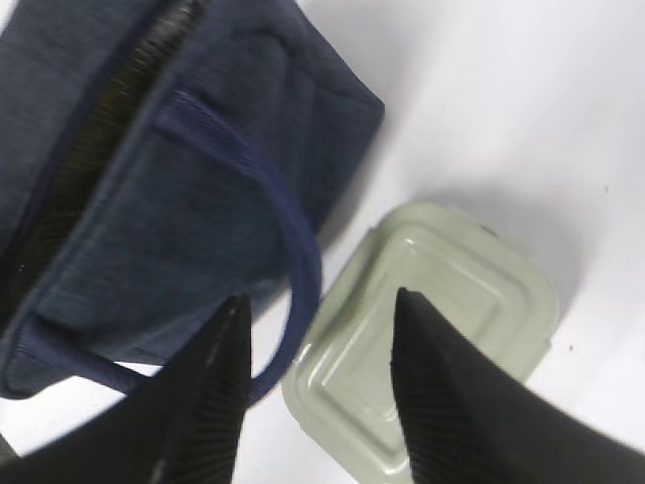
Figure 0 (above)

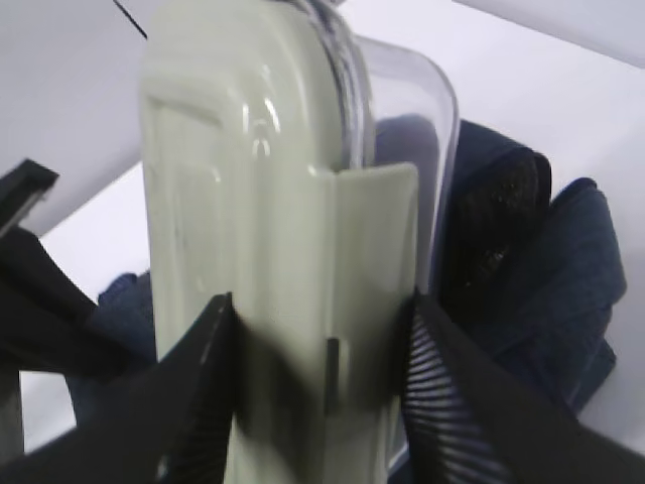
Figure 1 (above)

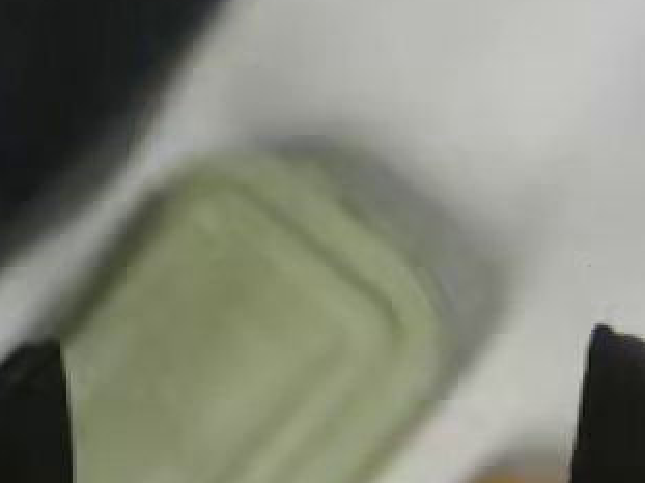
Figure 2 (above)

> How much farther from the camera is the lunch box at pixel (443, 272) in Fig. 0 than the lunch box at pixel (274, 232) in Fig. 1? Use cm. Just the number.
17.3
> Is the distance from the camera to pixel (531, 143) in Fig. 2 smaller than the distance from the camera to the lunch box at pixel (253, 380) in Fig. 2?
No
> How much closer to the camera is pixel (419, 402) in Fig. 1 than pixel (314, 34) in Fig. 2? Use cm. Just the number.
31.0
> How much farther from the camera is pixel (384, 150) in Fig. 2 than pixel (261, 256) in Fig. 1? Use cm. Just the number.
28.5
